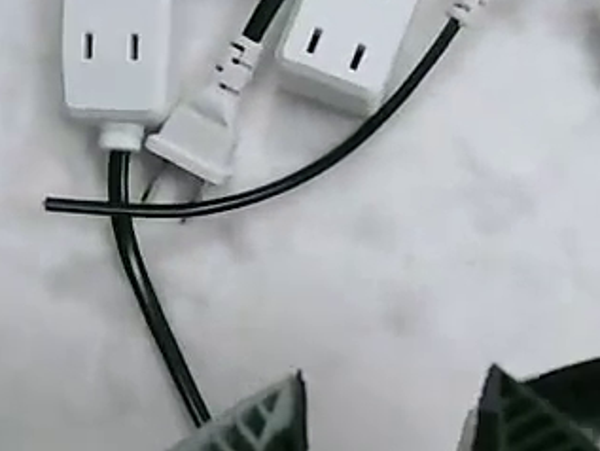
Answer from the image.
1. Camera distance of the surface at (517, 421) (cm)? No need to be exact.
Its depth is about 12 cm.
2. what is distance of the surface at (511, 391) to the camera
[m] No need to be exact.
It's roughly 0.12 m from the lens.
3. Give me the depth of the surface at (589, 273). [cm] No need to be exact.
I'd say 23 cm.
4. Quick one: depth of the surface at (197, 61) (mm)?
246 mm or so.
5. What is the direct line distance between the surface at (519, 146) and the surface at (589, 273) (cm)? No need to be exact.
That's roughly 4 cm.
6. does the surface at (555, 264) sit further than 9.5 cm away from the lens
yes
